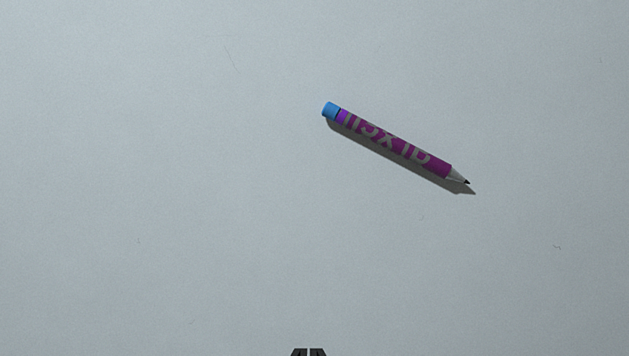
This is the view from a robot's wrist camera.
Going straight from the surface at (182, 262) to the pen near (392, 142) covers 14.6cm.
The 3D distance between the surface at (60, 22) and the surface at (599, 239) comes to 34.7cm.
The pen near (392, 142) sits 26.1cm from the camera.
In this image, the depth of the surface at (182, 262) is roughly 28.3cm.
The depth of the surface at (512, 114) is 26.4cm.
